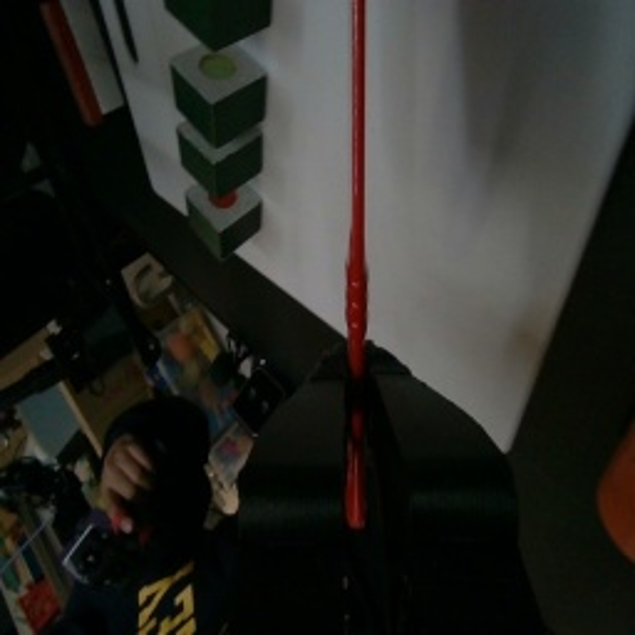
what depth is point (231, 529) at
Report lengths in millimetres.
The range from the camera to point (231, 529) is 637 mm.
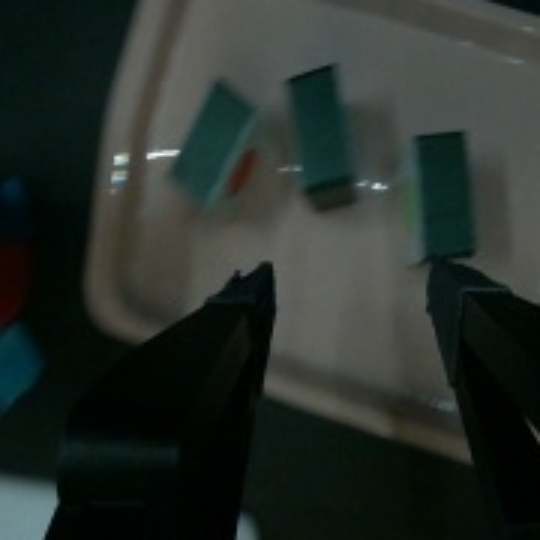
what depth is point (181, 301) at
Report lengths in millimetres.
The range from the camera to point (181, 301) is 261 mm.
